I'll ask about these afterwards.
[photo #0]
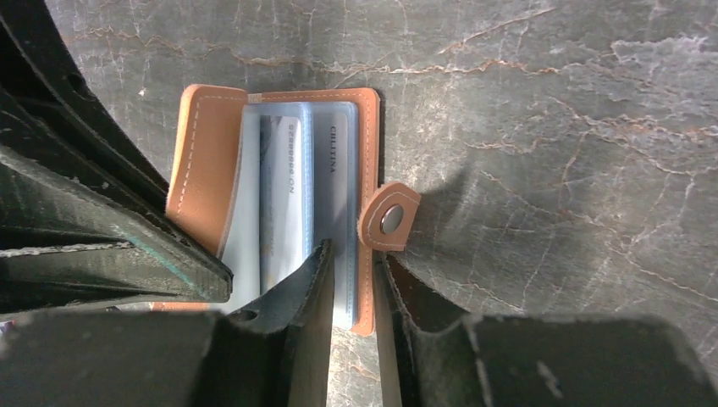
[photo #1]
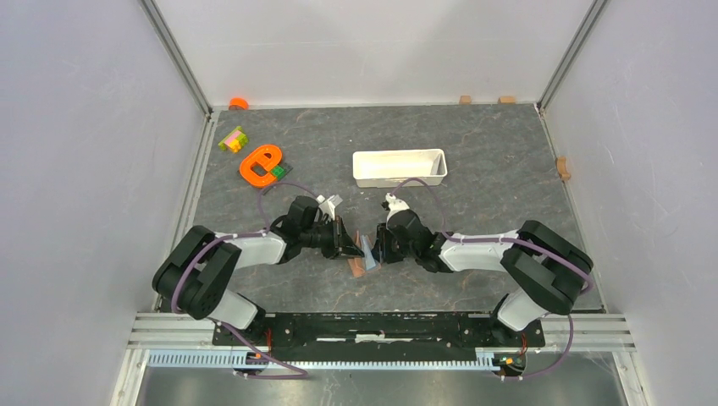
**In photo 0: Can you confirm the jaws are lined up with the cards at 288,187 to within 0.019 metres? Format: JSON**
{"result": false}

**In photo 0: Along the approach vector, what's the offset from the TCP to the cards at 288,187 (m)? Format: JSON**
{"result_m": 0.015}

